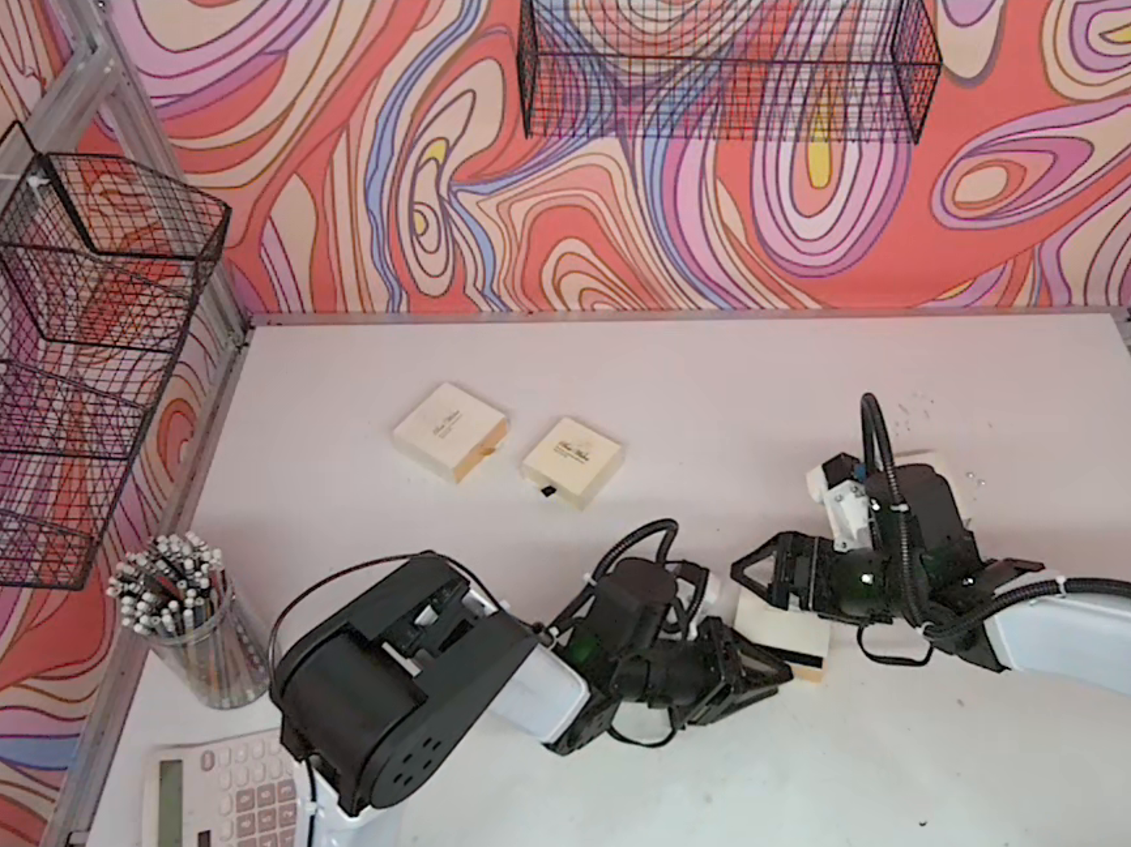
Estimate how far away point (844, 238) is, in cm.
117.8
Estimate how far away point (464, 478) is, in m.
1.059
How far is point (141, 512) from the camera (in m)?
1.050
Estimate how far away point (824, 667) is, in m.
0.904
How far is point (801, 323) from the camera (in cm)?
126.1
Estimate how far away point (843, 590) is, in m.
0.814
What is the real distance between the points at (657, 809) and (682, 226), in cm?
66.0
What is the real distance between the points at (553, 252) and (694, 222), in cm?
17.9
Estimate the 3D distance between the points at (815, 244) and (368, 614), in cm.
80.1
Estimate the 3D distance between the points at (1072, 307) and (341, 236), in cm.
94.4
